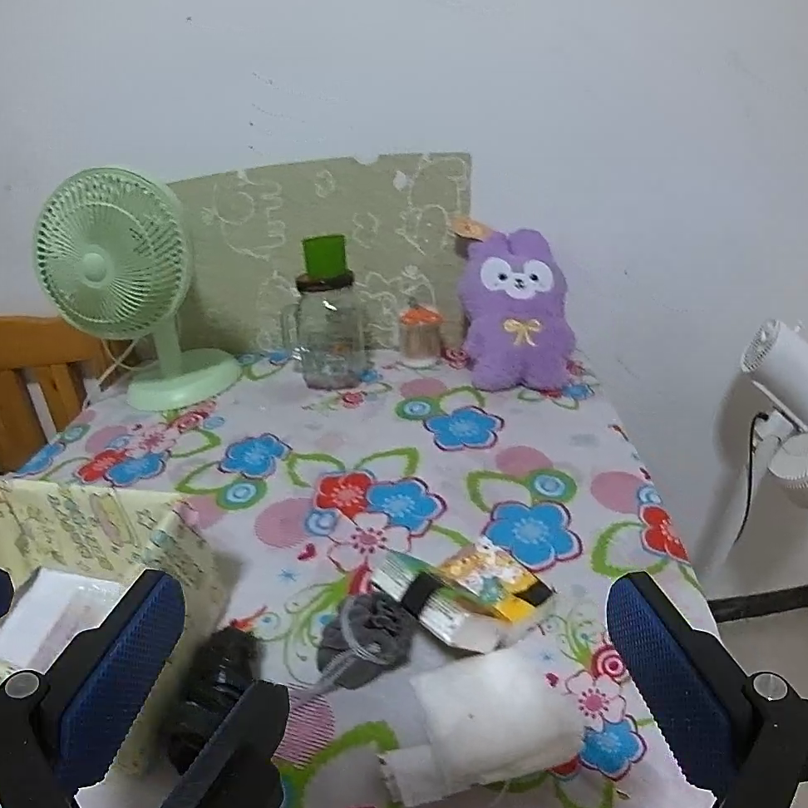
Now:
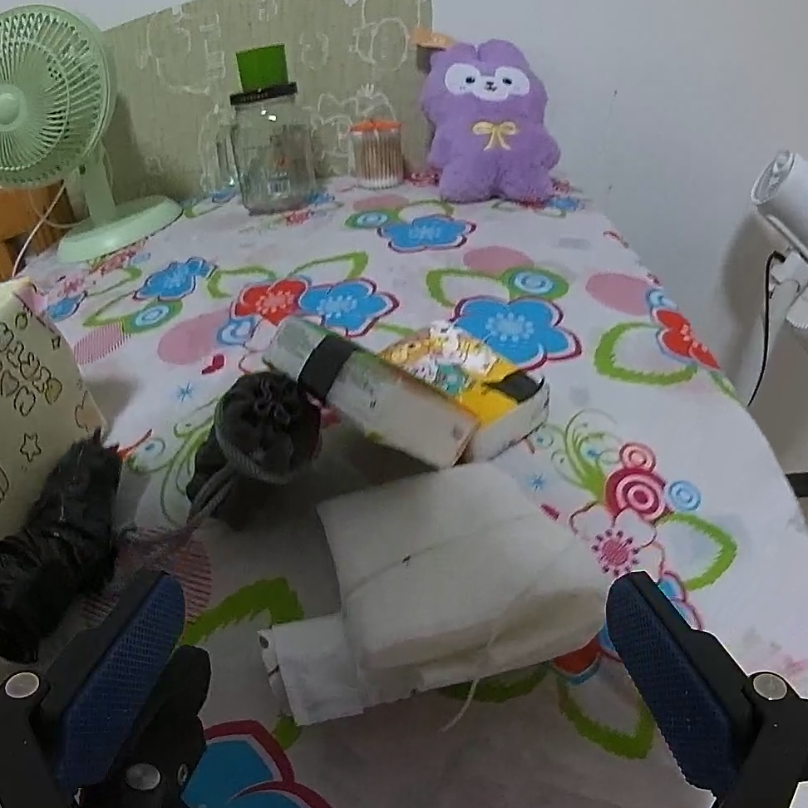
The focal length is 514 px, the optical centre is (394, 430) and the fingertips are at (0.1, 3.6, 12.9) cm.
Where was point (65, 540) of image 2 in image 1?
[231, 697]
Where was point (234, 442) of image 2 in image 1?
[356, 639]
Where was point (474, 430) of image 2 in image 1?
[507, 628]
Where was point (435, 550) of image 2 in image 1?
[485, 705]
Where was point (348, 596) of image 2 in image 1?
[434, 732]
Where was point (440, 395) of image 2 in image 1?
[488, 609]
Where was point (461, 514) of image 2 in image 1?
[500, 683]
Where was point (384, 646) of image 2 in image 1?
[459, 762]
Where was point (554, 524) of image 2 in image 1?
[555, 686]
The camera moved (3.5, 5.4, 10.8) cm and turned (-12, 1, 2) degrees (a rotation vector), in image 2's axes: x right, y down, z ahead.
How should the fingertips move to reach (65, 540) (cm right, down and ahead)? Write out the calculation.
Same point in image 1: (231, 697)
Lens distortion: too large to triangulate
Depth by eye ~ 16.2 cm
Right of the camera ~ -12.5 cm
Down from the camera ~ 4.2 cm
Offset = (right, down, depth) - fingertips = (-12.5, 4.2, 16.2) - (0.1, 3.6, 12.9) = (-12.6, 0.6, 3.3) cm
Would the fingertips close on that exact spot? no
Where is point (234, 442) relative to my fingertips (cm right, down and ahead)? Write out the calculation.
Same point in image 1: (356, 639)
Lens distortion: small
With the camera's turn undone = (356, 639) rotated by (12, -1, -2) degrees = (355, 523)
Disparity in x = 355 - 234 = 121 px
Pixels from centre = 355 - 394 = -39 px
Depth = (focal length * move right - pixels from centre * move ahead) / disparity = (514 * 3.5 - (-39) * 10.8) / 121 = (1799 - (-421.2)) / 121 = 2220.2 / 121 = 18.3 cm
Right of the camera ~ -5.9 cm
Down from the camera ~ 0.4 cm
Offset = (right, down, depth) - fingertips = (-5.9, 0.4, 18.3) - (0.1, 3.6, 12.9) = (-6.0, -3.2, 5.4) cm
Would the fingertips close on that exact spot? no
